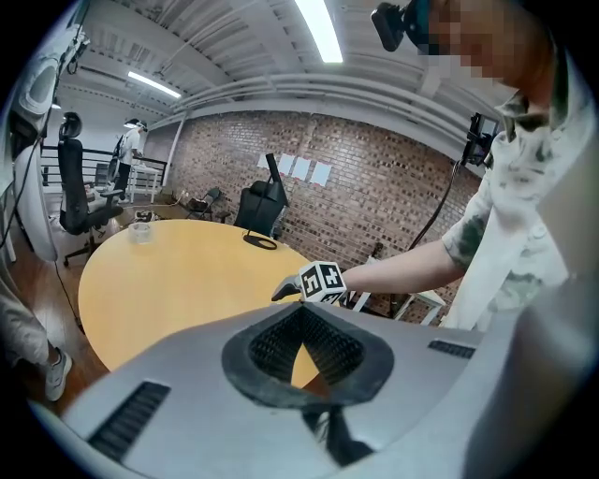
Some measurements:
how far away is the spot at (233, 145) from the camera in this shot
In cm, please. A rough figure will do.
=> The depth is 212 cm.
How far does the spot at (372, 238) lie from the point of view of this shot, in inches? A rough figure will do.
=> Estimated at 63 in.
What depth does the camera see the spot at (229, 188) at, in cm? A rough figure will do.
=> That's 225 cm.
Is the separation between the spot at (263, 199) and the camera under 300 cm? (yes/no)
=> Yes.
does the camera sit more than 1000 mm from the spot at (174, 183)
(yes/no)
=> Yes.
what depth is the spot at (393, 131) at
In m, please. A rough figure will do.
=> The depth is 1.33 m.
